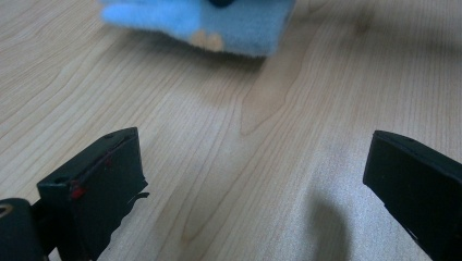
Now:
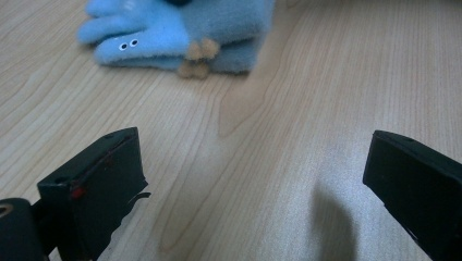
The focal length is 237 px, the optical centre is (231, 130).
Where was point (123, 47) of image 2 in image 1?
moved
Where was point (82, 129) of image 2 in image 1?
[110, 121]
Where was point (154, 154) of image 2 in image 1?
[178, 149]
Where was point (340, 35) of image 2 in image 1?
[361, 41]
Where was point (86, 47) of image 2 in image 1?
[114, 44]
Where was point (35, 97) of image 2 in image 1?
[66, 89]
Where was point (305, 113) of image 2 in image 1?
[325, 116]
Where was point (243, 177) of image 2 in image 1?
[263, 175]
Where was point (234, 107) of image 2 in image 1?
[256, 106]
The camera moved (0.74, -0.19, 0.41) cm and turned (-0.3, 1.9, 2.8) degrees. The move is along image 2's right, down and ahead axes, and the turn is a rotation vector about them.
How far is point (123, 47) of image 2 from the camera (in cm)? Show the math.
In image 1: it moved, so can't triangulate
Depth: about 14.1 cm
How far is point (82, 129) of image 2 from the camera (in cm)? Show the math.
In image 1: (110, 121)
Lens distortion: small
With the camera's turn undone = (110, 121) rotated by (0.3, -1.9, -2.8) degrees = (100, 126)
Shift in x = 100 - 82 = 18 px
Pixels from centre = 100 - 231 = -131 px
Depth = (focal length * move right - pixels from centre * move ahead) / shift = (237 * 0.74 - (-131) * 0.41) / 18 = (175.38 - (-53.71)) / 18 = 229.09 / 18 = 12.7 cm
